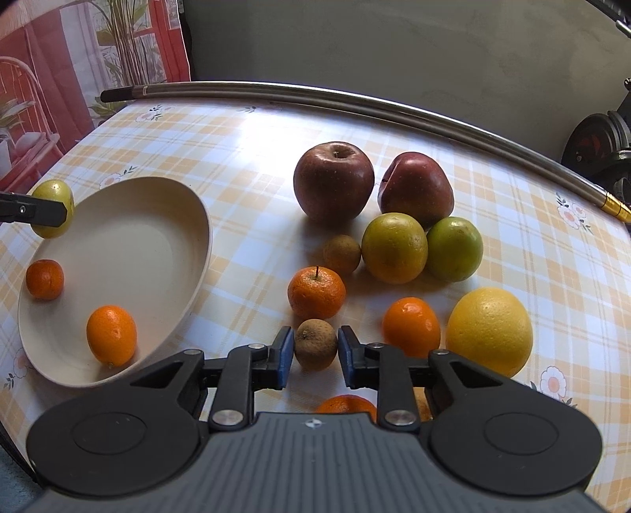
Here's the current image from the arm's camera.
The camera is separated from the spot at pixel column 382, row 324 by 16.9 cm.
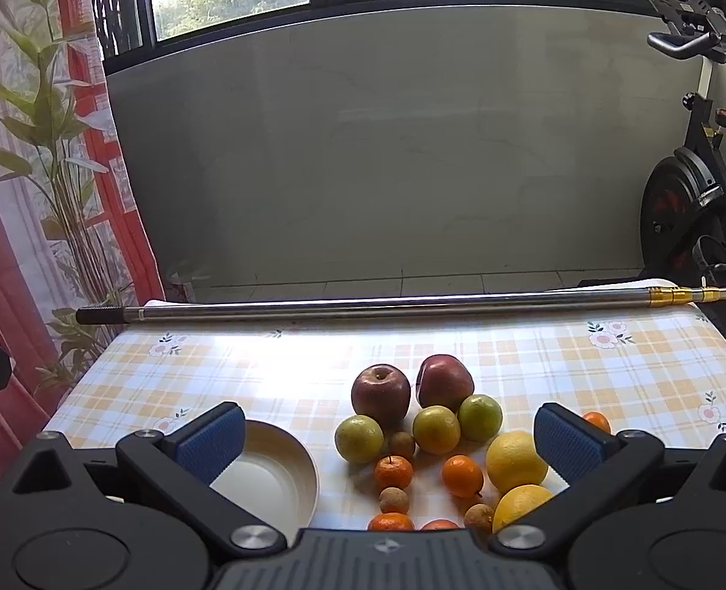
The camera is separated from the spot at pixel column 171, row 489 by 6.8 cm.
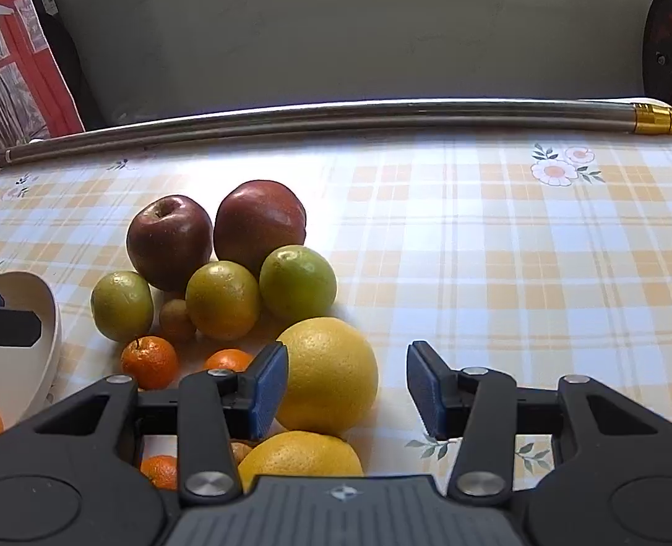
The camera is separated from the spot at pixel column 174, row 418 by 8.9 cm.
